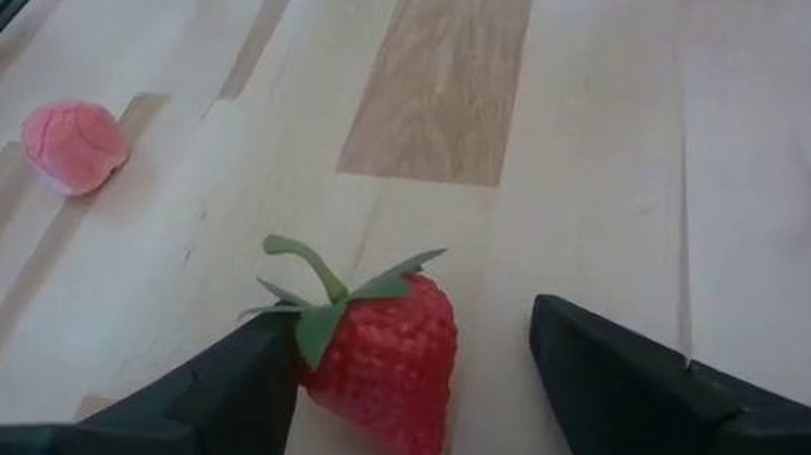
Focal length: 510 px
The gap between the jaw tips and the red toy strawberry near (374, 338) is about 0.02 meters.
